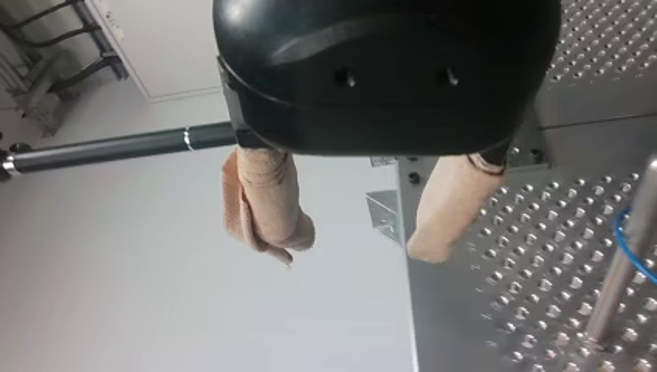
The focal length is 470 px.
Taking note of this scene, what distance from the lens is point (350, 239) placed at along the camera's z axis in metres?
1.300

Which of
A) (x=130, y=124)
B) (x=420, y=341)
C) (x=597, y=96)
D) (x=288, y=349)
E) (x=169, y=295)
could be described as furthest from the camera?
(x=130, y=124)

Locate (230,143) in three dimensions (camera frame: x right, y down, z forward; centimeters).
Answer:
(-12.8, -7.1, 58.1)

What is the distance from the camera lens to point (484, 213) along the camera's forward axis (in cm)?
38.3

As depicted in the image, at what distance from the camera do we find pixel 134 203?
1.542 metres

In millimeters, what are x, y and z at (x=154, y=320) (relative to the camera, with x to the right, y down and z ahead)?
(-466, 309, 1224)

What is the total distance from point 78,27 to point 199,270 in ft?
3.967

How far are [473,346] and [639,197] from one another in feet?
0.504

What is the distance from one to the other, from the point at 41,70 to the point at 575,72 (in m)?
1.989

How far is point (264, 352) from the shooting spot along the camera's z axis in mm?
1112

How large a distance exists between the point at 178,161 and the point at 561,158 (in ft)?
4.735

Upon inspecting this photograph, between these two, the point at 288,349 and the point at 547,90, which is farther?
the point at 288,349

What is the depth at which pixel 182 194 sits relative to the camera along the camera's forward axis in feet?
5.002

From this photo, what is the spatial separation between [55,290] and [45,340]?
0.162m

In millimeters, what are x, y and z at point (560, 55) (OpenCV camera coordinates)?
(235, -151, 491)

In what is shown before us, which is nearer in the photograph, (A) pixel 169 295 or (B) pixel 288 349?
(B) pixel 288 349

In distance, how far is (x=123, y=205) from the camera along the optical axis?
60.96 inches

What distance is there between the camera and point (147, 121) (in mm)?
1792

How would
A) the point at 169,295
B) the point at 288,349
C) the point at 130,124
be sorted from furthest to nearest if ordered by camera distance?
1. the point at 130,124
2. the point at 169,295
3. the point at 288,349

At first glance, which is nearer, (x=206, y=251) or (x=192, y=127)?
(x=192, y=127)

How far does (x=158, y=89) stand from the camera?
5.947 ft

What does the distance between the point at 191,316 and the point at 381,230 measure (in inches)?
35.33

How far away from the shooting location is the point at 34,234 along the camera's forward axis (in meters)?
1.527
